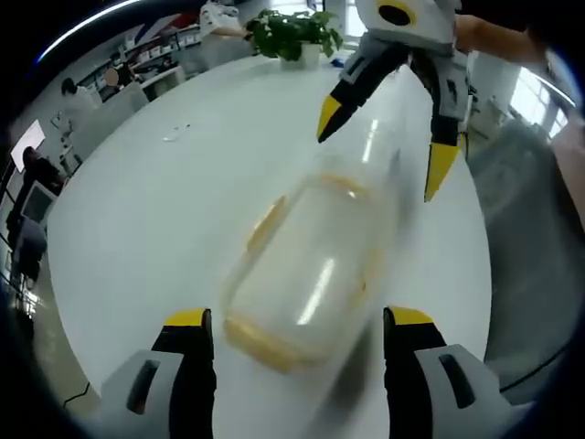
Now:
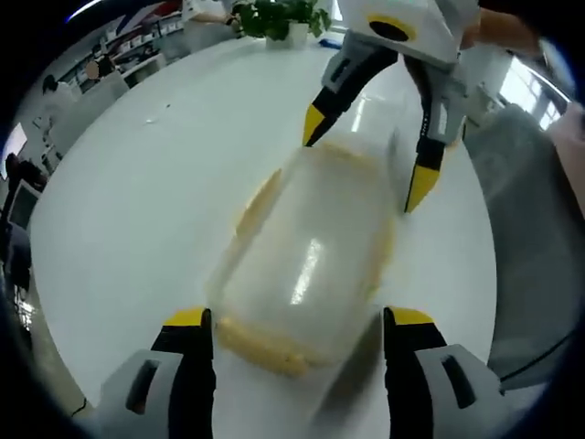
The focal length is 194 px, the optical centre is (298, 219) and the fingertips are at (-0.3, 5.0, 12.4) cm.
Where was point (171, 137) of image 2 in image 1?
[189, 154]
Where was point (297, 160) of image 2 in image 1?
[306, 183]
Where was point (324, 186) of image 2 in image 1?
[331, 206]
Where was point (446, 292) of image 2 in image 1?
[441, 298]
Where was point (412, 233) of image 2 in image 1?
[411, 243]
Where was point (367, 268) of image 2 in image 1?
[368, 271]
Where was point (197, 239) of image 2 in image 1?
[212, 251]
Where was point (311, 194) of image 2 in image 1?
[319, 214]
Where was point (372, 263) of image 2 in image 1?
[373, 267]
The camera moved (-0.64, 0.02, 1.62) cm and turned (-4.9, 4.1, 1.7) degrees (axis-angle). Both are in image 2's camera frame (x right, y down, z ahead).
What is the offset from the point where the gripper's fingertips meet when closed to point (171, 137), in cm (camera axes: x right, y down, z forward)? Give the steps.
Match in image 1: (189, 154)
Lens distortion: too large to triangulate
Depth ≈ 22.1 cm
Right of the camera ≈ -18.6 cm
Down from the camera ≈ -12.0 cm
From the fingertips = (right, down, depth) − fingertips = (-18.6, -12.0, 22.1) − (-0.3, 5.0, 12.4) = (-18.3, -17.0, 9.7) cm
Between the fingers? no
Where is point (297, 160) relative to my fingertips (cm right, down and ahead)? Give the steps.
Match in image 1: (306, 183)
Lens distortion: small
With the camera's turn undone = (306, 183) rotated by (4.9, -4.1, -1.7) degrees = (291, 166)
Parallax in x = 291 − 297 = -6 px, too small to triangulate
Depth ≈ 19.5 cm
Right of the camera ≈ -0.1 cm
Down from the camera ≈ -6.1 cm
From the fingertips = (right, down, depth) − fingertips = (-0.1, -6.1, 19.5) − (-0.3, 5.0, 12.4) = (0.2, -11.1, 7.1) cm
Between the fingers? no
